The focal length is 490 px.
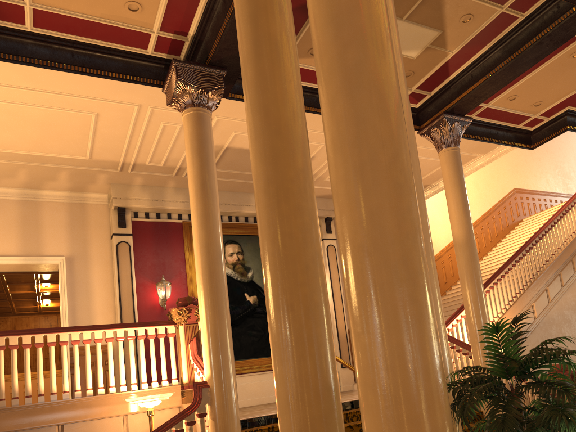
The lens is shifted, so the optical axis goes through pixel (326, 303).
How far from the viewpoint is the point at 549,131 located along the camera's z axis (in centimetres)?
954

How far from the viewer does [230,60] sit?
598cm

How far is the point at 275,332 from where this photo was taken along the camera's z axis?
2593 mm

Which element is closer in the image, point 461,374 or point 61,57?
point 461,374

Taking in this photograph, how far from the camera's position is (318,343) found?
255 cm

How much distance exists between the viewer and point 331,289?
1214 cm

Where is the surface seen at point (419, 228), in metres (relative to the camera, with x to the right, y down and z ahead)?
(0.37, -0.30, 1.96)

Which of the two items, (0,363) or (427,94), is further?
(427,94)

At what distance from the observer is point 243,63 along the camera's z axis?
2.86 metres

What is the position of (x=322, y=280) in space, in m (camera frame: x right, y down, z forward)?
(-0.02, -0.12, 2.67)

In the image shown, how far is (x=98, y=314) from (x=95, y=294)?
0.42 metres

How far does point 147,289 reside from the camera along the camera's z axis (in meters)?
10.1

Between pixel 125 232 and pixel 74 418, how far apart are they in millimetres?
5114

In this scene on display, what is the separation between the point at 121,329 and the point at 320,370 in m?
4.64

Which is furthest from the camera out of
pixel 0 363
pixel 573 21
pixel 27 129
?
pixel 27 129

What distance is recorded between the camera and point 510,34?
6631 mm

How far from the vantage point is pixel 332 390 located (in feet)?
8.39

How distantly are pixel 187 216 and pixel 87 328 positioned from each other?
204 inches

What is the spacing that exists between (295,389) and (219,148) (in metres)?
7.49

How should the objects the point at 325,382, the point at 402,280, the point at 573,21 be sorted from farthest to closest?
1. the point at 573,21
2. the point at 325,382
3. the point at 402,280

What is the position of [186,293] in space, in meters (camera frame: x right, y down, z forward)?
(-3.00, -0.20, 10.47)

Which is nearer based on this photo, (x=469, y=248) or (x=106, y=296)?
(x=469, y=248)

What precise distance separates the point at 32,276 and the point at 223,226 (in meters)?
4.02
